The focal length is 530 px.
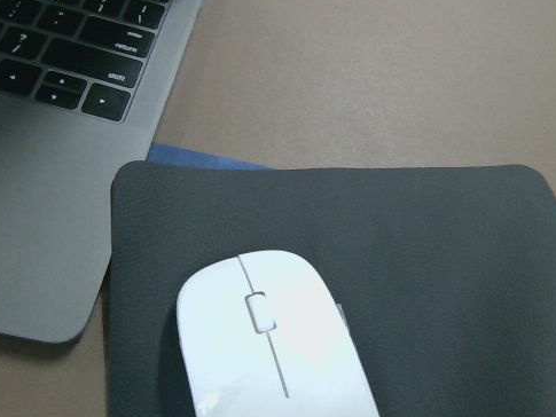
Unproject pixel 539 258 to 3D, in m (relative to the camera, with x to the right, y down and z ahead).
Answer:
(0.123, 0.024, 0.248)

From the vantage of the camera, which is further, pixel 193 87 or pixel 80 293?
pixel 193 87

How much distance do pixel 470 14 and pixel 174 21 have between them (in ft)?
0.594

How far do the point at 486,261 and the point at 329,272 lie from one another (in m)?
0.076

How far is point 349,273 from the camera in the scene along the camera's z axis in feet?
0.743

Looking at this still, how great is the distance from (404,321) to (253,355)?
0.243ft

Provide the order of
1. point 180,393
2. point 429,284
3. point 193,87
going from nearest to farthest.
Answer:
1. point 180,393
2. point 429,284
3. point 193,87

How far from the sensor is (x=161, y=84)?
24.2 centimetres

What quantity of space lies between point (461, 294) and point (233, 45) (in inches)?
6.46

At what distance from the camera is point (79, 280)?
19.9cm

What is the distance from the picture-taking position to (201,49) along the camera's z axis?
0.265 metres

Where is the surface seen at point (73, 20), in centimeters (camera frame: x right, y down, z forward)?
(-9.4, -8.7, 24.7)

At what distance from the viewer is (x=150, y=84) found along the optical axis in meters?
0.240

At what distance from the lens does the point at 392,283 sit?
228mm

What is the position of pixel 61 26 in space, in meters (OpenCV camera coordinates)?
(-0.099, -0.083, 0.244)

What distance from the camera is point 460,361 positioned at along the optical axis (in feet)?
0.715

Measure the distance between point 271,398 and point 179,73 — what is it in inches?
6.18

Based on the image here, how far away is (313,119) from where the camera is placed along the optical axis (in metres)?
0.260

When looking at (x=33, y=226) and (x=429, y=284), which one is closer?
(x=33, y=226)

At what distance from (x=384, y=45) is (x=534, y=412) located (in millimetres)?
196

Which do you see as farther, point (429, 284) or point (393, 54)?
point (393, 54)

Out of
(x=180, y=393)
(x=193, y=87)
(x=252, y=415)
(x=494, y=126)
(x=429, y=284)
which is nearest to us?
(x=252, y=415)

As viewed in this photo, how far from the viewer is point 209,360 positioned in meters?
0.178
